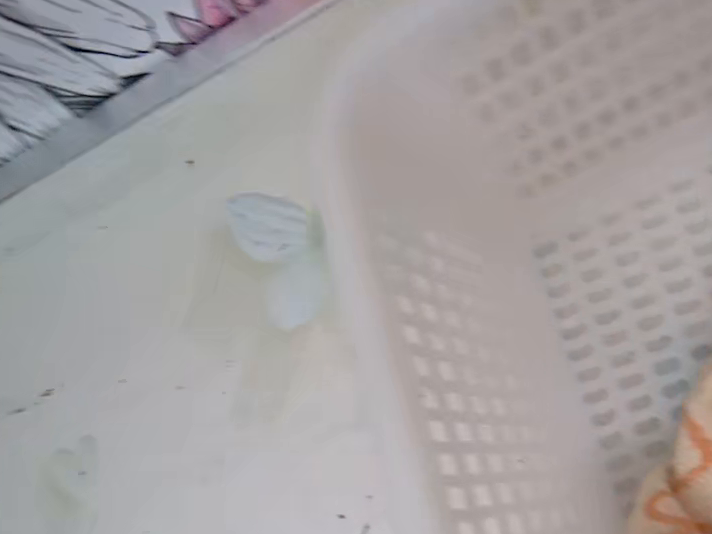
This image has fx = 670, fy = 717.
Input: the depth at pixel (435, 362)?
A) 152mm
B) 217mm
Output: B) 217mm
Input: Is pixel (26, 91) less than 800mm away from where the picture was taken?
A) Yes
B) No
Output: A) Yes
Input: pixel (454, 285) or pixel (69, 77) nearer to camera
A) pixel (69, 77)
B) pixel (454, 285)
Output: B) pixel (454, 285)
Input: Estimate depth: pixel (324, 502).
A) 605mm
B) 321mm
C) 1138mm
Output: B) 321mm
